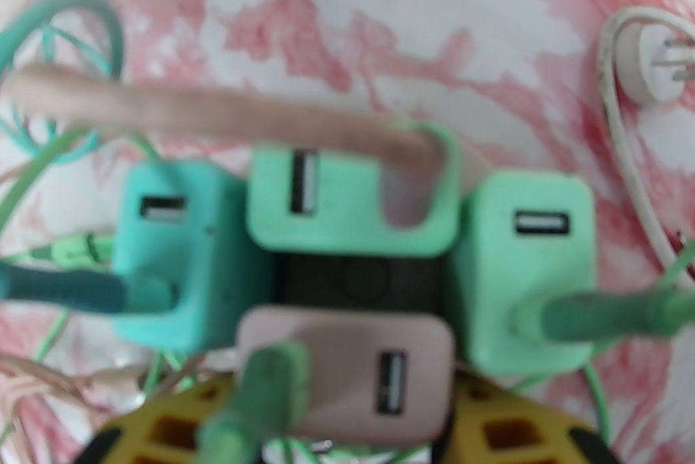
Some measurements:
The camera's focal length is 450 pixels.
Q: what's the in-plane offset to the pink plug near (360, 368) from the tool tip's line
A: 0 mm right, then 23 mm up
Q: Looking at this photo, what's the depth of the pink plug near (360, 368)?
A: 73 mm
